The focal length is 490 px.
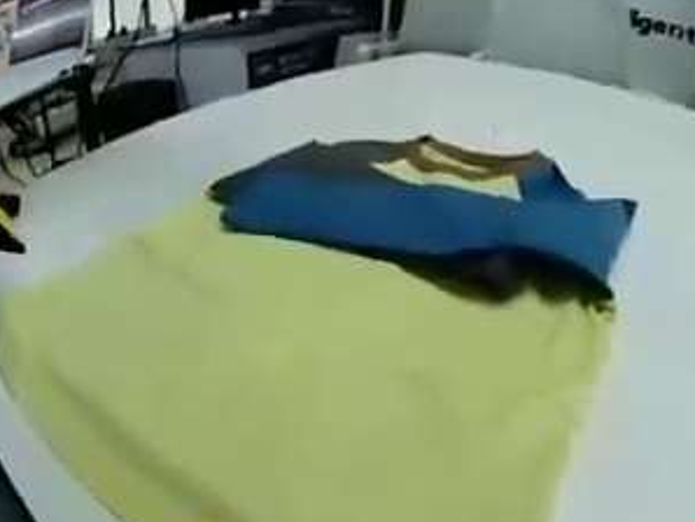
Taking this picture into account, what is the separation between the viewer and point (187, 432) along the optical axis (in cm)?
21.4

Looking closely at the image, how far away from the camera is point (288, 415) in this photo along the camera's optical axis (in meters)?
0.220

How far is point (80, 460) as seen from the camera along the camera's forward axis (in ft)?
0.664

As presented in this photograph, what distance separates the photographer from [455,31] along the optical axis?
93.15 inches

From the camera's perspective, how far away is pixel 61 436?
0.214 meters

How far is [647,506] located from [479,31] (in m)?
2.544

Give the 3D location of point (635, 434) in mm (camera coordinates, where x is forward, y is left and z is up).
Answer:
(190, -132, -79)

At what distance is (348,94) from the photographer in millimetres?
779

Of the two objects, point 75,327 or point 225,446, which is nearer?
point 225,446

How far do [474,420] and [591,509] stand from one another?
0.067 metres

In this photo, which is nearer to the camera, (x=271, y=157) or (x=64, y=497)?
(x=64, y=497)

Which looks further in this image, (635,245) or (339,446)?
(635,245)

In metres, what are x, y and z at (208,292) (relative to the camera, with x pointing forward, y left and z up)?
(0.308, 0.089, -0.018)

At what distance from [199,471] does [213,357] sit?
0.073 m

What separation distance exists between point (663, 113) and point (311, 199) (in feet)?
2.534

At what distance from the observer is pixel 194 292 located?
0.309 metres

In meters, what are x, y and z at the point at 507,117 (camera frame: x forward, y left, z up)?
(0.647, -0.214, 0.206)

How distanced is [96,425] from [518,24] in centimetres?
167.3

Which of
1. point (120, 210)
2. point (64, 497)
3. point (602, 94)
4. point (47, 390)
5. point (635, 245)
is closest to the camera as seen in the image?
point (64, 497)

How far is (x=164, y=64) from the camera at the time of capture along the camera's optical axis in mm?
2513

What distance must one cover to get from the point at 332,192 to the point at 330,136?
19.4 cm

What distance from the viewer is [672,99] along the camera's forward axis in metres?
2.111

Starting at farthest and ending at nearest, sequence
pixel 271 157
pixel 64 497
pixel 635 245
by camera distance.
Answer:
pixel 271 157 > pixel 635 245 > pixel 64 497
